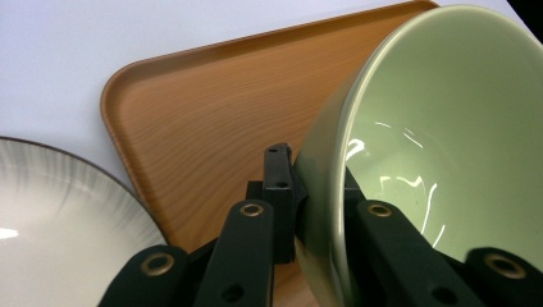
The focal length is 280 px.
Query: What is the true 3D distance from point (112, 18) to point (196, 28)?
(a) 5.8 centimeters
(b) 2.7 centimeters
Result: a
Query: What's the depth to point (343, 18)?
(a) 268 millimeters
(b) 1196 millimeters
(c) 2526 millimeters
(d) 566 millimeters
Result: a
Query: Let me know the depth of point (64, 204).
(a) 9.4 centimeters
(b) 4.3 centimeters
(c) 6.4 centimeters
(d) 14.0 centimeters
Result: d
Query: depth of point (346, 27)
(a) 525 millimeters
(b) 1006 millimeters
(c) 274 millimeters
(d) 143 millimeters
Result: c
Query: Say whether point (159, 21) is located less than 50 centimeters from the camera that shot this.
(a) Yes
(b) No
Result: a
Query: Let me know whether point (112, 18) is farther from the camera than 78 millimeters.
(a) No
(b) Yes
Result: b
